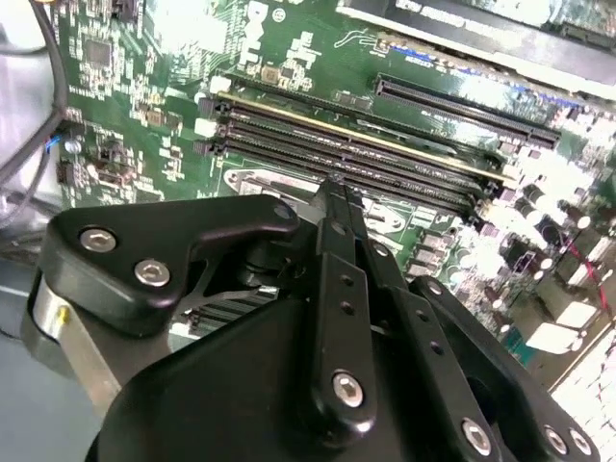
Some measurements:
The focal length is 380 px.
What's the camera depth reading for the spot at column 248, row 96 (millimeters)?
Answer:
172 millimeters.
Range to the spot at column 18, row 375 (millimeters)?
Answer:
208 millimeters.
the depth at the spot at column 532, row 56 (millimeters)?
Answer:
107 millimeters.
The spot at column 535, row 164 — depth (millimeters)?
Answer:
193 millimeters.
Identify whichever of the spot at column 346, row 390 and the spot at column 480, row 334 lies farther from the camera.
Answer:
The spot at column 480, row 334.
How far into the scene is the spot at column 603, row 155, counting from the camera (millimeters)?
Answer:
189 millimeters.
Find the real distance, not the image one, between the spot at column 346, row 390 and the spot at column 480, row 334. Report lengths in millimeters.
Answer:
59 millimeters.
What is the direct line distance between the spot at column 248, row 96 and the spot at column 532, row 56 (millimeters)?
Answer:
111 millimeters.
